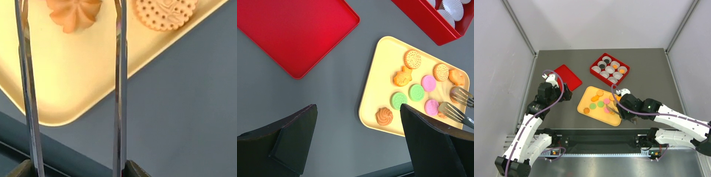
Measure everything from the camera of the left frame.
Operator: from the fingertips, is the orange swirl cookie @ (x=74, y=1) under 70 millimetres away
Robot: no
